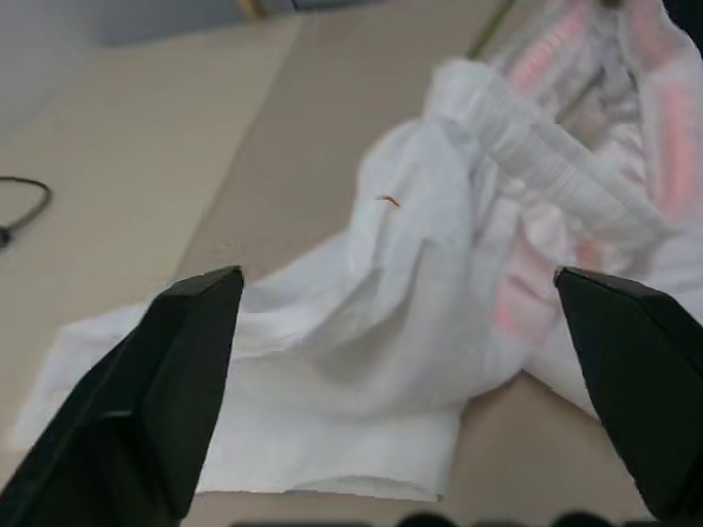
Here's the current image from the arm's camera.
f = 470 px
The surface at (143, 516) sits 6.7 centimetres from the camera.
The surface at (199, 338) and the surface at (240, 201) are 32.0 centimetres apart.
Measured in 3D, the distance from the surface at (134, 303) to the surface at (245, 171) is 14.6 centimetres.
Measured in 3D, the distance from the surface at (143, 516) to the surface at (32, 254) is 43.0 centimetres.
